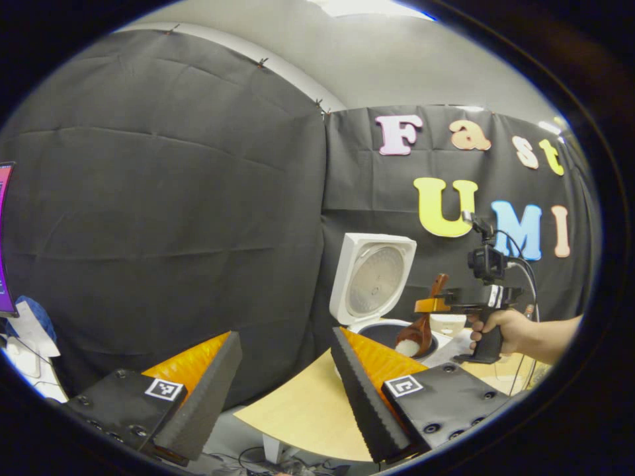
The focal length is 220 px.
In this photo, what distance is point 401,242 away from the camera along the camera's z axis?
513 mm

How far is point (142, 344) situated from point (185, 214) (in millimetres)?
506

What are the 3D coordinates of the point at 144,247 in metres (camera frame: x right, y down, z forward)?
(-0.471, 0.029, 0.438)

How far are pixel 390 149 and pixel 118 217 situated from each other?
1.302 m

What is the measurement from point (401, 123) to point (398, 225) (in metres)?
0.733

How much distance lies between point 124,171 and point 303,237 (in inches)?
34.24

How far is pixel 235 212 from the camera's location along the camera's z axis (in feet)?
2.374

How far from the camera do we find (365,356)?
3.99 inches

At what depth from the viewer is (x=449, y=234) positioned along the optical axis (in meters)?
0.885

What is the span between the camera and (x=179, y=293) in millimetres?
536

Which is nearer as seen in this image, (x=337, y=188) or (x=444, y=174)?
(x=444, y=174)

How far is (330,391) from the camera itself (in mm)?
376

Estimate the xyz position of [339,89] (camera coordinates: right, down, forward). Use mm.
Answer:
(447, -2474, 2390)

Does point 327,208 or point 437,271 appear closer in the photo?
point 437,271

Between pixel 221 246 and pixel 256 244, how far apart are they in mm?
167

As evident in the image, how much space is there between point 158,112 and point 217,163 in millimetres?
309

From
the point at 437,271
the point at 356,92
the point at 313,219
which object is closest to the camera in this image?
the point at 437,271

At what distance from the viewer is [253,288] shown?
806 mm

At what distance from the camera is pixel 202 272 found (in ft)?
2.002

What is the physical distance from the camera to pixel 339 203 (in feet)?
3.921

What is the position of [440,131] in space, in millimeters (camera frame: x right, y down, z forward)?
(747, -683, 925)

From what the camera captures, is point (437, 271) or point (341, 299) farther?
point (437, 271)

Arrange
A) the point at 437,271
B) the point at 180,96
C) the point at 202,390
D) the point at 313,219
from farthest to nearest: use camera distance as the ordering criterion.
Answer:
1. the point at 313,219
2. the point at 437,271
3. the point at 180,96
4. the point at 202,390
